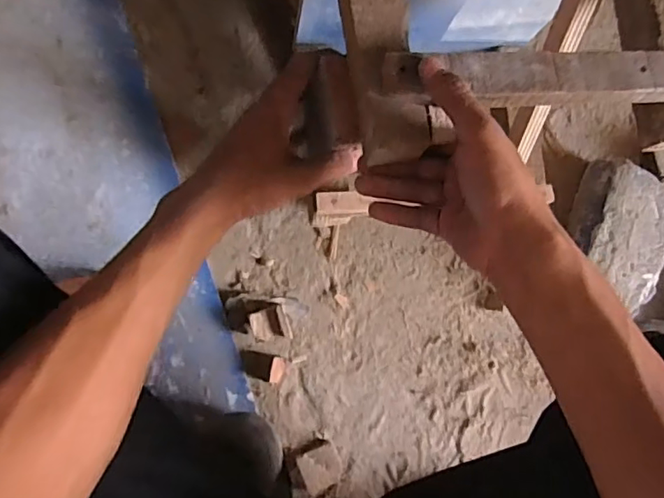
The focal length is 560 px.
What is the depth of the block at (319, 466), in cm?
65.3
